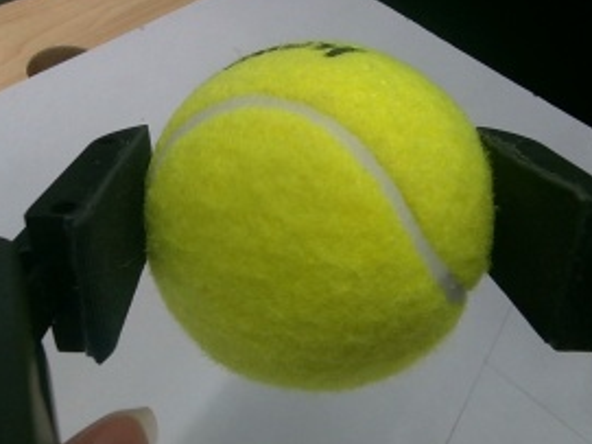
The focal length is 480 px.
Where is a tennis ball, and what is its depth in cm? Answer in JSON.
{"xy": [320, 213], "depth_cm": 7.8}
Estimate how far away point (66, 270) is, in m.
0.077
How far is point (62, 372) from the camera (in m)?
0.192
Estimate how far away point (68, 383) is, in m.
0.189
